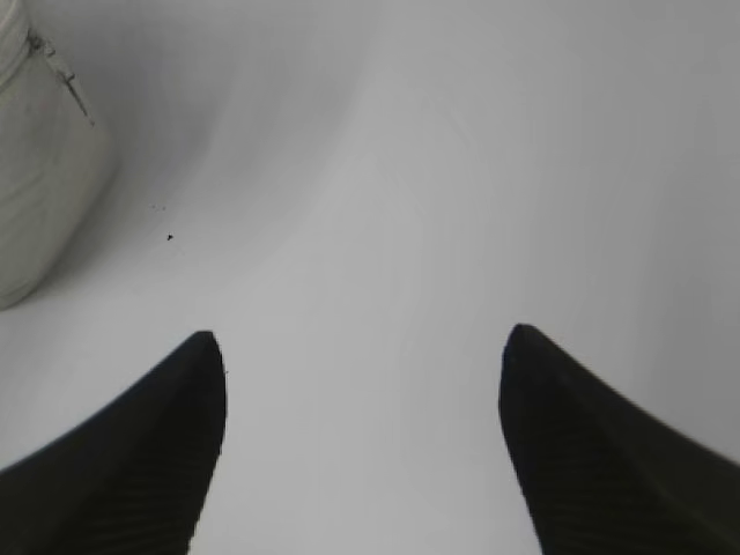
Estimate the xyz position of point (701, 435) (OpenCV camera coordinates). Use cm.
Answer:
(20.3, 11.0, 35.3)

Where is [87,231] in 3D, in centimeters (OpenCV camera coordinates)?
(-16.7, -1.4, 33.5)

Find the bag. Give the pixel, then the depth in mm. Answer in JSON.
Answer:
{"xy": [42, 172], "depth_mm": 268}

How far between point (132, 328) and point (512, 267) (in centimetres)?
23.2

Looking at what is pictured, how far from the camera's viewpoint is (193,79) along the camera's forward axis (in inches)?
14.41

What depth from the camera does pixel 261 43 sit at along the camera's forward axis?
37.8 cm

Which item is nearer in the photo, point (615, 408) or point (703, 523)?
point (703, 523)

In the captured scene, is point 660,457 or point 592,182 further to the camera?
point 592,182

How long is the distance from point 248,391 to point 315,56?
0.221 m

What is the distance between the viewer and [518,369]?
0.361ft

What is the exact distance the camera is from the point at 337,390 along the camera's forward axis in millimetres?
331

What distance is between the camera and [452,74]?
390 mm

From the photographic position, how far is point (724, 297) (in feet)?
1.237

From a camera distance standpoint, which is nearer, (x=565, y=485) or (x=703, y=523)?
(x=703, y=523)

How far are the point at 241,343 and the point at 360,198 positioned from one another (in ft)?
0.379

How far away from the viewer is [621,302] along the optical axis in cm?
36.7

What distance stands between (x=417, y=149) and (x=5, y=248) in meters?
0.239

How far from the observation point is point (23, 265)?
0.987 feet
